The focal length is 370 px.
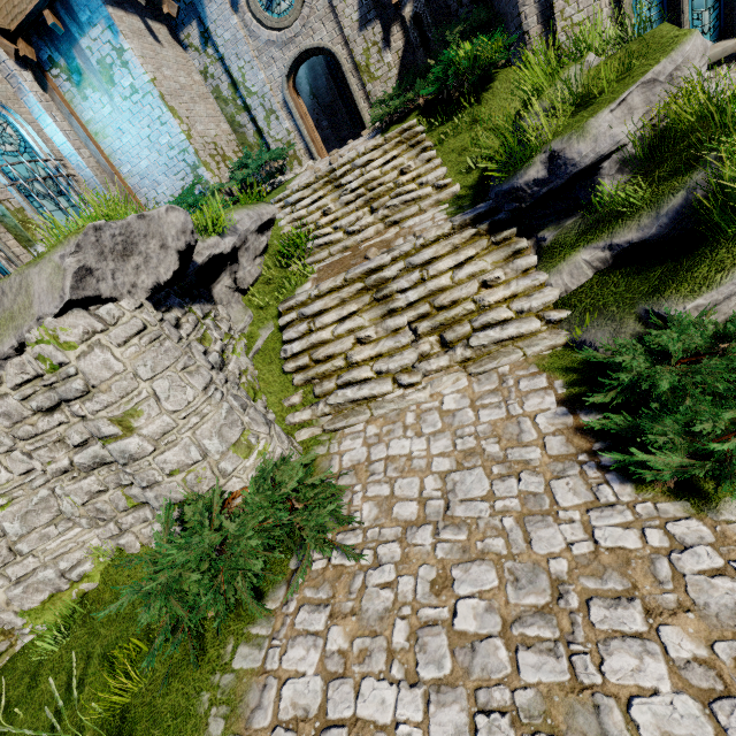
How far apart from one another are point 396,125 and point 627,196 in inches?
301

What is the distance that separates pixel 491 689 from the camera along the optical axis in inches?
111

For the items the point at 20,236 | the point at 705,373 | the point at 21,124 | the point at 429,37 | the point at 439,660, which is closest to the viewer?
the point at 439,660

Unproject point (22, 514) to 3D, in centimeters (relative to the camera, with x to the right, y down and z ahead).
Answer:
(-486, 206, 518)

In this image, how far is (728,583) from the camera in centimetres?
282

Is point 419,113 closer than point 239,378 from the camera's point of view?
No

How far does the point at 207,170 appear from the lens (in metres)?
11.3

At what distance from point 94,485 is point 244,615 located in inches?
115

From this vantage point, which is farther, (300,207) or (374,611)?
(300,207)

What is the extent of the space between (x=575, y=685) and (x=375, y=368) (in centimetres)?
444

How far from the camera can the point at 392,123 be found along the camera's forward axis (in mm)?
10688

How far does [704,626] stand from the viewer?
267 centimetres

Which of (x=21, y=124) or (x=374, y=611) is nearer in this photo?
(x=374, y=611)

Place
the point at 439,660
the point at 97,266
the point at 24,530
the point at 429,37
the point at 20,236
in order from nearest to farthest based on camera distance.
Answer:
the point at 439,660 < the point at 97,266 < the point at 24,530 < the point at 20,236 < the point at 429,37

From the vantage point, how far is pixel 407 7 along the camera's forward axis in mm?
10609

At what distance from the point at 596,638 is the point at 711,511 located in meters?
1.57

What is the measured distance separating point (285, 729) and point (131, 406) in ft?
12.2

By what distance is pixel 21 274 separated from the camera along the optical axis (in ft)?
15.5

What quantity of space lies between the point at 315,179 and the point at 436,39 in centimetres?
572

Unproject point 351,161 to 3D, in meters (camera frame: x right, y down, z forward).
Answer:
(-0.45, -5.58, 9.95)

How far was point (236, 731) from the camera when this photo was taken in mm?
3238

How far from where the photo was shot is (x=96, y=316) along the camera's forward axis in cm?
457

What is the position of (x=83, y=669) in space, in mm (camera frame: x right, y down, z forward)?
(-3471, 3682, 4488)
